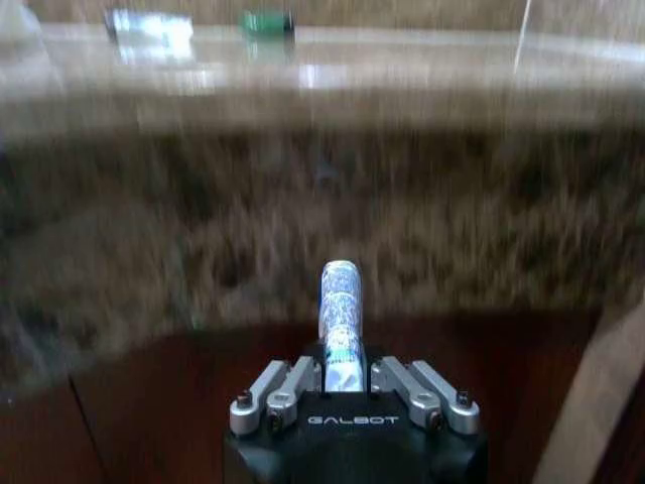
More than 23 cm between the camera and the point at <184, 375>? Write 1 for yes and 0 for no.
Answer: 1
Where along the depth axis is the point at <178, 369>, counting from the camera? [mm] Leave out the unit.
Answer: 459
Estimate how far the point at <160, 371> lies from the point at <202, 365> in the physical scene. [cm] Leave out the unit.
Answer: 5.6
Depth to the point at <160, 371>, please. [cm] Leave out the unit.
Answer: 45.6
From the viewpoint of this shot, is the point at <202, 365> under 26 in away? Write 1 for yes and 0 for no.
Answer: 1
